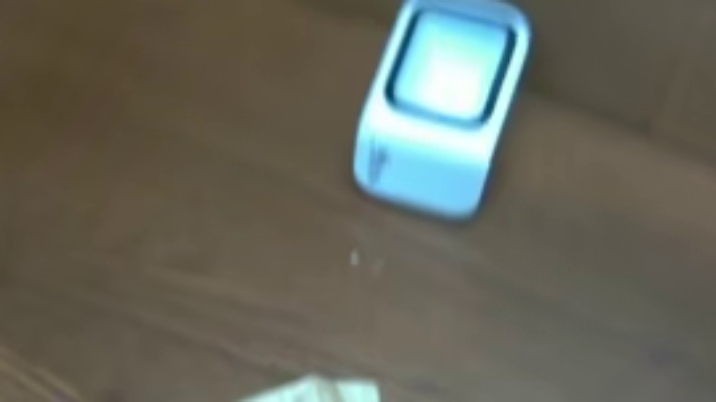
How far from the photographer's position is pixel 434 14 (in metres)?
0.597

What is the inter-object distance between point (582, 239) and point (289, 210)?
0.670 feet

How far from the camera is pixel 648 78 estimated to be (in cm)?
62.1

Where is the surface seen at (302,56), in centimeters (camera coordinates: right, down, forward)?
(-4.5, -11.2, 69.6)

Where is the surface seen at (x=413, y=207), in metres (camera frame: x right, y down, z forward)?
(0.038, 0.006, 0.613)

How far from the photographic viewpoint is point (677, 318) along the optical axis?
0.564m

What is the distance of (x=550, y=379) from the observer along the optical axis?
1.770 feet

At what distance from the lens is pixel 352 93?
67.4 cm

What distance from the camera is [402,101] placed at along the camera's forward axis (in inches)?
22.75

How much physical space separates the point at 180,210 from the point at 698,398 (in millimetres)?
366

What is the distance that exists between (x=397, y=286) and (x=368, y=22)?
0.245 meters

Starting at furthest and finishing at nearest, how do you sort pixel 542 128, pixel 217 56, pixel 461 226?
pixel 217 56
pixel 542 128
pixel 461 226

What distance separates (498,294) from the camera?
57.5 cm

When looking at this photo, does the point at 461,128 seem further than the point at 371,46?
No

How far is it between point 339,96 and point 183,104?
4.75 inches

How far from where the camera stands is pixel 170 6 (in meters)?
0.730

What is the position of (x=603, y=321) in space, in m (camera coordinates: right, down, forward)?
(0.159, 0.079, 0.563)

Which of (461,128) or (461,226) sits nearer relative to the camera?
(461,128)

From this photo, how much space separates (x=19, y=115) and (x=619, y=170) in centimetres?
45.4

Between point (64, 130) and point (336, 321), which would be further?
point (64, 130)

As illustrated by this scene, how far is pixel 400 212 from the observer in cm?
61.1

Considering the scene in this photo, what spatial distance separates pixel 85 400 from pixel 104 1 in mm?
361

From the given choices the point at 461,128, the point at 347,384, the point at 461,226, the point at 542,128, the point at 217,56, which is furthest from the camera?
the point at 217,56
